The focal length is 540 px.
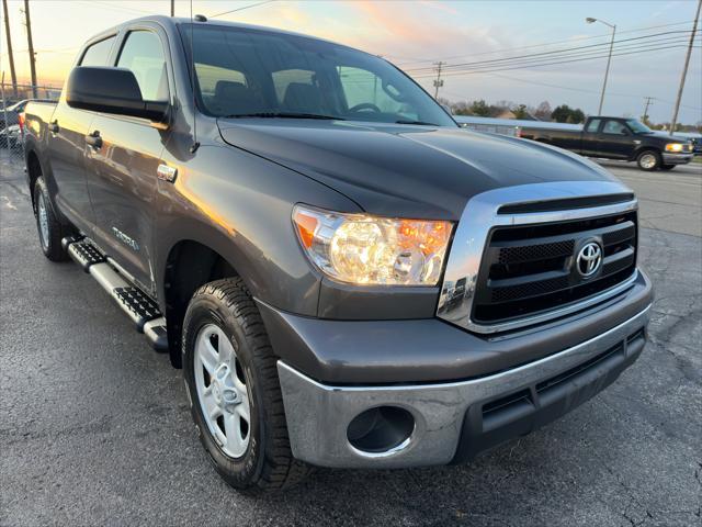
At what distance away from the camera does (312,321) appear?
1.66m

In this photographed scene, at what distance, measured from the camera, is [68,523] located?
195 centimetres

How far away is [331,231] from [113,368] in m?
2.08

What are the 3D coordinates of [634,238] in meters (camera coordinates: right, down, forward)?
(1.31, -0.11, 2.47)

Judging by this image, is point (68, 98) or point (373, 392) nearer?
point (373, 392)

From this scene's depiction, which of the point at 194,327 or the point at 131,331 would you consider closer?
the point at 194,327

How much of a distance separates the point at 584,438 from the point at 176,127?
2444 millimetres

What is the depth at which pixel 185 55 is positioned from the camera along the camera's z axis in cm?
264

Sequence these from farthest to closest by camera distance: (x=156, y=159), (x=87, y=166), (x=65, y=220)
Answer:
(x=65, y=220) → (x=87, y=166) → (x=156, y=159)

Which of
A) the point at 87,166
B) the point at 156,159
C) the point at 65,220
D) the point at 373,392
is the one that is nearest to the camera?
the point at 373,392

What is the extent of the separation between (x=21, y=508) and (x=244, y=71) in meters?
2.15

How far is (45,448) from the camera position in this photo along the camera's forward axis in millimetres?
2361

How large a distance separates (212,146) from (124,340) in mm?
1852

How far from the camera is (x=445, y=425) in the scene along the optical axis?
1.67m

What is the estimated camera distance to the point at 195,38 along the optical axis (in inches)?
110

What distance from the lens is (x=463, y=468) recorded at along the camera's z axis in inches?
93.9

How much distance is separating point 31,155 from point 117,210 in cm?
279

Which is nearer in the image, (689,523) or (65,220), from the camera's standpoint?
(689,523)

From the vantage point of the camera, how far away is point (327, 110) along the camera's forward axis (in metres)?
2.88

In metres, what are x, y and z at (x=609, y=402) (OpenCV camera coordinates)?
(1.44, 0.77, 2.99)

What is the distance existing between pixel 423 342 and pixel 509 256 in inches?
16.7

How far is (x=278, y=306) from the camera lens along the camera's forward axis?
1.73 m

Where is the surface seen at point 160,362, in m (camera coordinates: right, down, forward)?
(-1.14, 0.60, 3.22)
